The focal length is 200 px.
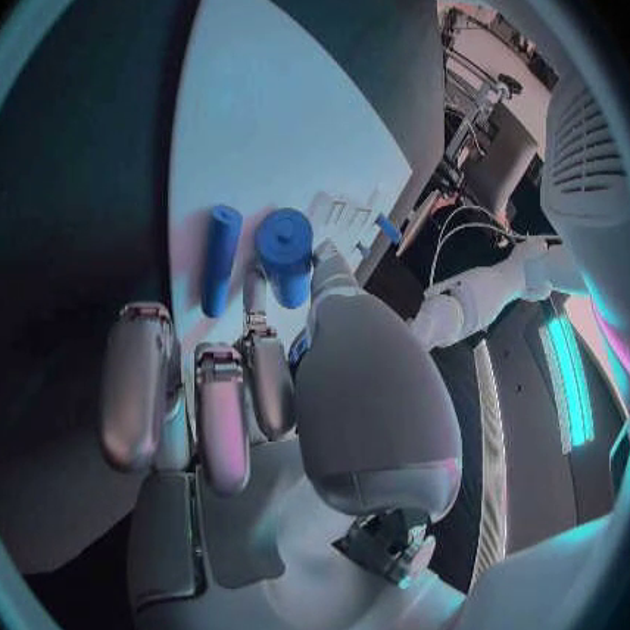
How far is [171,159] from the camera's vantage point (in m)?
0.052

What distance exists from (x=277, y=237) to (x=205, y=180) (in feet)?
0.169

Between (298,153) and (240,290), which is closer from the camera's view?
(298,153)

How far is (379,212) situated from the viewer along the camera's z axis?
277mm

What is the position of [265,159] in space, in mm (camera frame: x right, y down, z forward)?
(-24, -63, 86)

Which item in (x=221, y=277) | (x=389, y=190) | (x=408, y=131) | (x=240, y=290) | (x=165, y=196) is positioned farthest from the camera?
(x=389, y=190)

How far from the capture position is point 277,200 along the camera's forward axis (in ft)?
0.369

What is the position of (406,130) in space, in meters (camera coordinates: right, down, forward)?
(0.114, -0.177, 0.187)

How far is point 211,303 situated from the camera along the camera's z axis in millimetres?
105

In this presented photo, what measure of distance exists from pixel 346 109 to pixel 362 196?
0.347ft

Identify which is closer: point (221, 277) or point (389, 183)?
point (221, 277)

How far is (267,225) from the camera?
0.114 metres

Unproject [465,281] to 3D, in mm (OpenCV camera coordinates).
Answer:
(340, -61, 374)

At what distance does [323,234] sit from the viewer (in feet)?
0.544

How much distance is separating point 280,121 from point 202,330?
0.383ft

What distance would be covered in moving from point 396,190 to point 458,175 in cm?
53.9

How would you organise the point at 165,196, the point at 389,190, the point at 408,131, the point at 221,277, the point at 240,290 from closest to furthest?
the point at 165,196
the point at 221,277
the point at 240,290
the point at 408,131
the point at 389,190

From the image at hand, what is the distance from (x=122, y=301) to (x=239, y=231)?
0.064 meters

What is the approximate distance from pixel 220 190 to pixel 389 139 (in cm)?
18.1

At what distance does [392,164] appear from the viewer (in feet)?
0.697

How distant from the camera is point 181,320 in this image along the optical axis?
10.4 centimetres

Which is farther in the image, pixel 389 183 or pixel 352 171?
pixel 389 183

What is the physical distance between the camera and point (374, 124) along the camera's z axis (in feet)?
0.439
